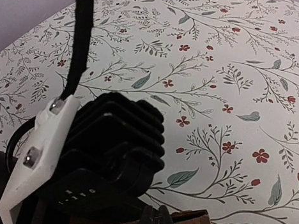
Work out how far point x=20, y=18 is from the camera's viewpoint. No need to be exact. 0.47m
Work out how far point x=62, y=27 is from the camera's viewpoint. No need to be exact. 0.44m
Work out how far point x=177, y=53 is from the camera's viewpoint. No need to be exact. 0.32m
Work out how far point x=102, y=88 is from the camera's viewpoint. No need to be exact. 0.29m
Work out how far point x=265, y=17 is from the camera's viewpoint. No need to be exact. 0.35m
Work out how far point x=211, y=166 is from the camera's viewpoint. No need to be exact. 0.20m
